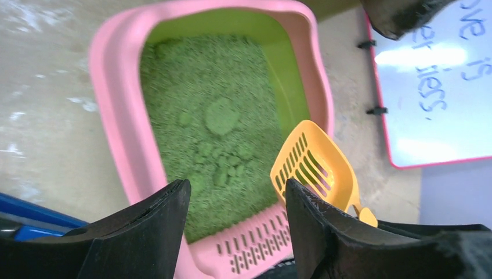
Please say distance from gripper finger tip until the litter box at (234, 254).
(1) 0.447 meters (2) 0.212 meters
2
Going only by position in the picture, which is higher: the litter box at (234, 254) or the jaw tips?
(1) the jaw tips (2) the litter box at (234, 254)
1
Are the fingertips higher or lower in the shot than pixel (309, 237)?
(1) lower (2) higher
2
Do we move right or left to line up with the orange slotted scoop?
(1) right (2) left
1
